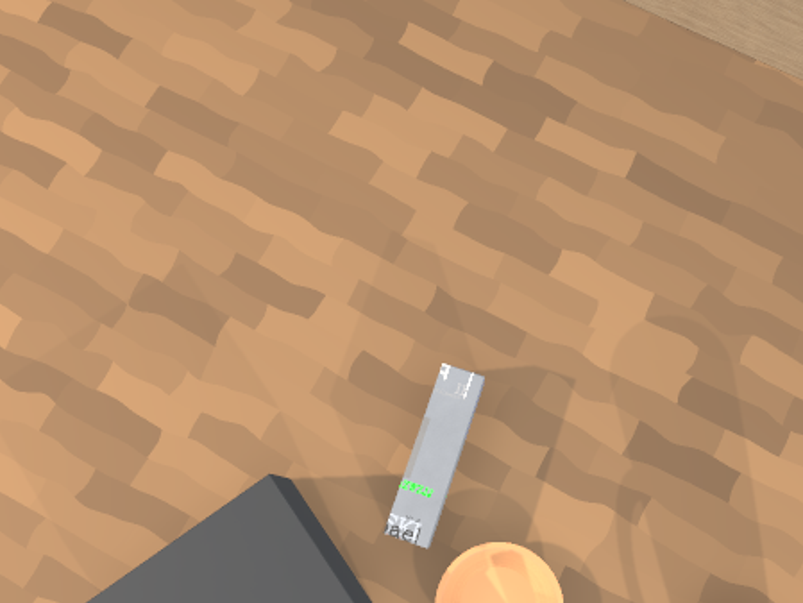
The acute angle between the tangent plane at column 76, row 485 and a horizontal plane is 0 degrees.
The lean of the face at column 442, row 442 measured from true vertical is 90 degrees.
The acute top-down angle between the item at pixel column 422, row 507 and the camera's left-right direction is 70 degrees.
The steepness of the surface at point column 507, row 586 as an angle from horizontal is 0 degrees.
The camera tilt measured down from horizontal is 74 degrees.
